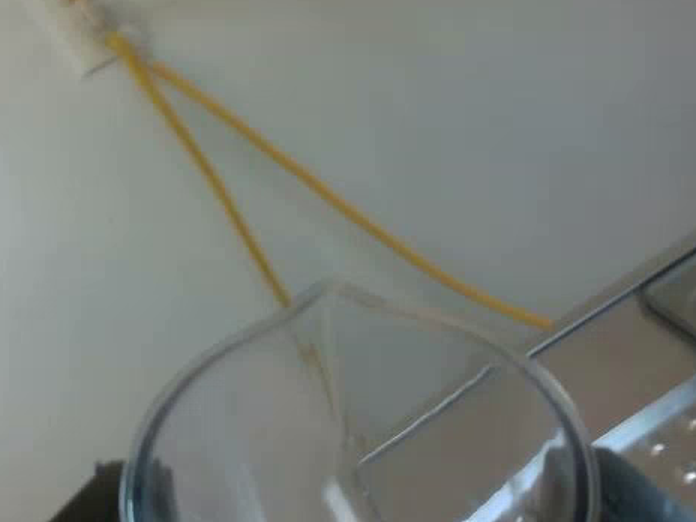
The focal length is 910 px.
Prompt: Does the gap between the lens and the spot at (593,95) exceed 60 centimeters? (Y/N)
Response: Y

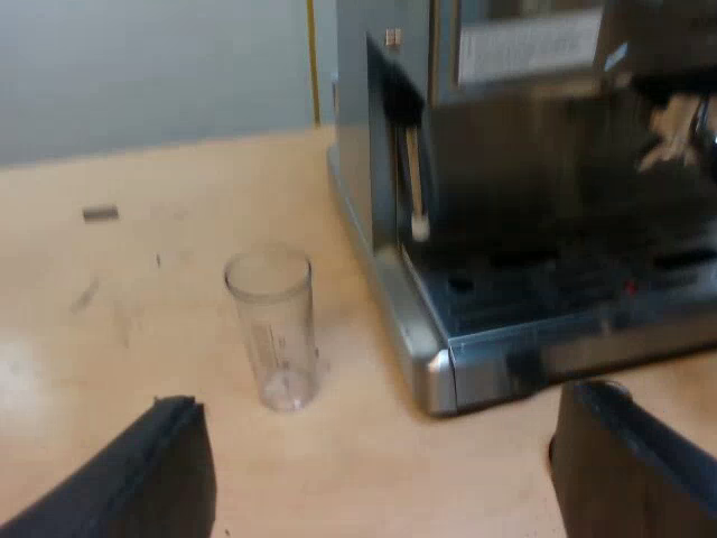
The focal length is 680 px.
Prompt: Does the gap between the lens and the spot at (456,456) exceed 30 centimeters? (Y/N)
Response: Y

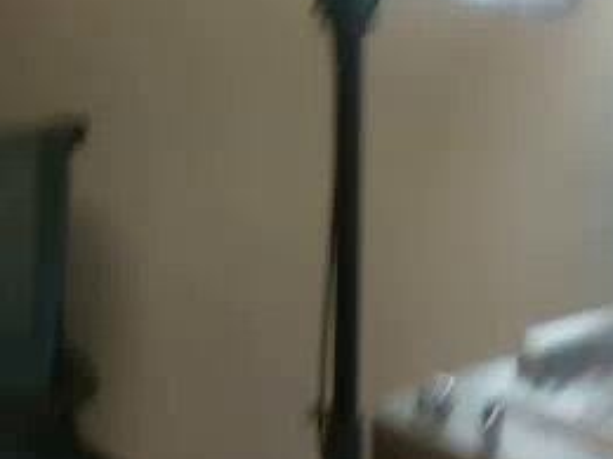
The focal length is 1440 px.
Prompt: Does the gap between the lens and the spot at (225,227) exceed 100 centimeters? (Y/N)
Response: Y

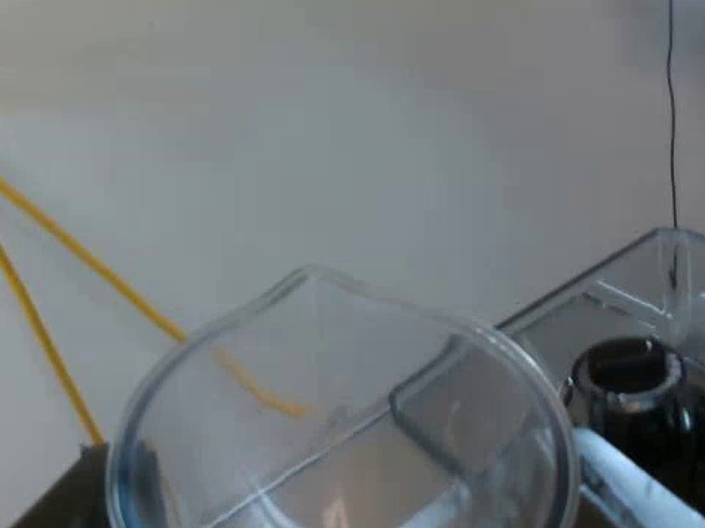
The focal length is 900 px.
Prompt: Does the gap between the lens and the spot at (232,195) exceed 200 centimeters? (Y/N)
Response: N

